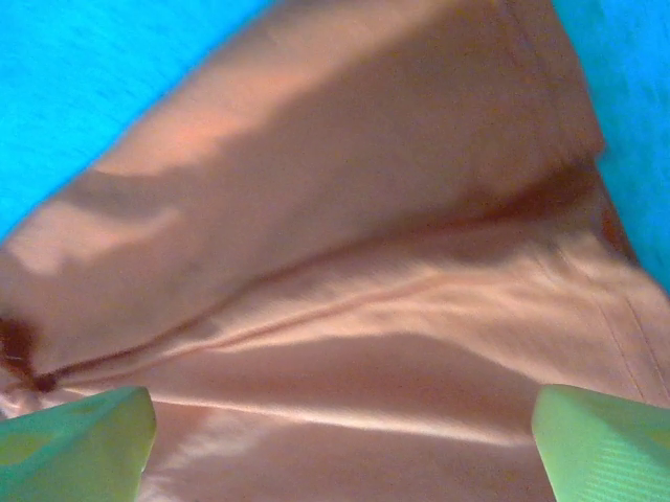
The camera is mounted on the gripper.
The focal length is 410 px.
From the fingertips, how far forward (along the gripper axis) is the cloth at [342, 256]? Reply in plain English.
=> 8.1 centimeters or so.
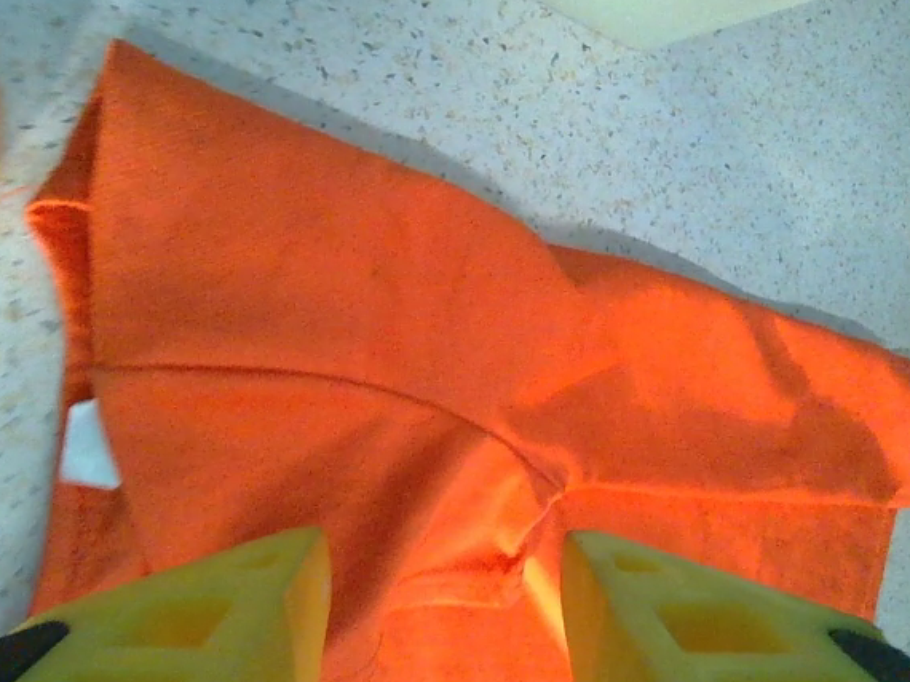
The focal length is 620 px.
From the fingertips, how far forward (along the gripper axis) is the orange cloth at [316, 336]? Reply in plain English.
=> 11.3 centimeters or so.
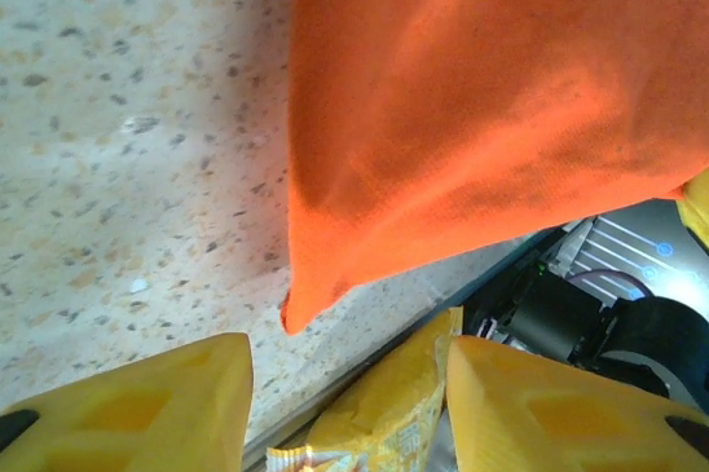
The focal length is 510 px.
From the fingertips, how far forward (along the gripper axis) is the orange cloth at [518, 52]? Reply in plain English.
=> 7.5 centimeters or so.
